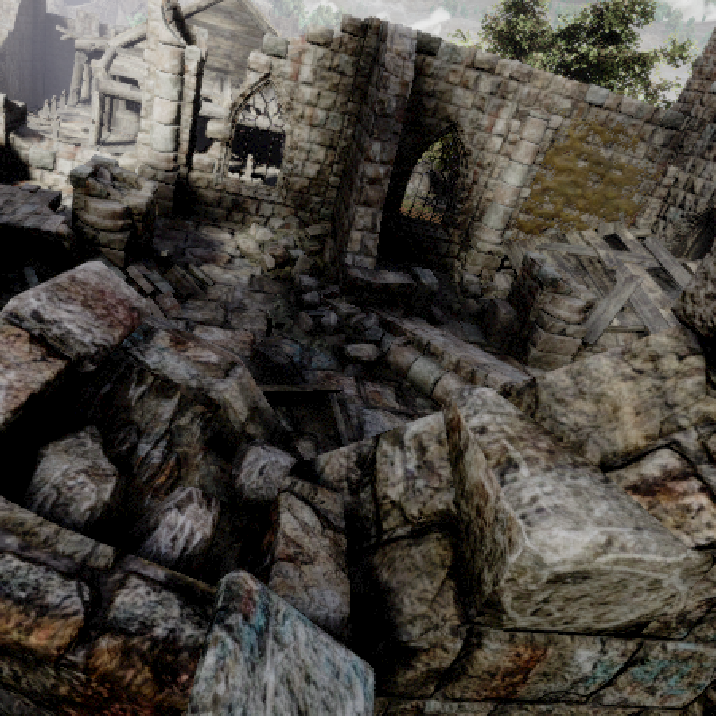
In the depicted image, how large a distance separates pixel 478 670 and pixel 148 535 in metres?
1.34

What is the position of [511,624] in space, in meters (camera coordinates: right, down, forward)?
(0.49, 0.86, 1.75)

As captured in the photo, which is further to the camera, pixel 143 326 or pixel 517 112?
pixel 517 112

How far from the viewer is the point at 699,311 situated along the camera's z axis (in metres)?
1.98

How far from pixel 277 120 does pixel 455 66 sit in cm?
835

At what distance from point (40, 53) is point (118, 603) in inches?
1601

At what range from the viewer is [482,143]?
1486 centimetres

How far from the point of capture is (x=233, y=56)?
19.8m

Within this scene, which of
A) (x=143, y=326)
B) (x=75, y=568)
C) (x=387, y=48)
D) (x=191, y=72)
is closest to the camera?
(x=75, y=568)

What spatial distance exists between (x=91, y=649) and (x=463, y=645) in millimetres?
1309

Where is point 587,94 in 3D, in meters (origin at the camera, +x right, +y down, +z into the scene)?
(6.37, -7.43, 14.53)

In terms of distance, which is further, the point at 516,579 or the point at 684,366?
the point at 684,366

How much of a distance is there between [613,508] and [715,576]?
408 mm

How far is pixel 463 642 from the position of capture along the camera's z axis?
1812 millimetres

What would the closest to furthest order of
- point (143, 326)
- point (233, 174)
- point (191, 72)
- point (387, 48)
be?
point (143, 326), point (387, 48), point (191, 72), point (233, 174)

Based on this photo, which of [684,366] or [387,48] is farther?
[387,48]

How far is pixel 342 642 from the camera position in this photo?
4.59 feet

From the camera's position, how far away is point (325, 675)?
118cm

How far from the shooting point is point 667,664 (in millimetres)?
2095

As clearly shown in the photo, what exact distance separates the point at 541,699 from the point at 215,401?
173cm

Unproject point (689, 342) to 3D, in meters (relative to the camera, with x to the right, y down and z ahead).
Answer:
(1.26, -0.07, 2.07)

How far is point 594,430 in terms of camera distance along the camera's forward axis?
1.99m

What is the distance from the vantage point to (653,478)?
1833 mm
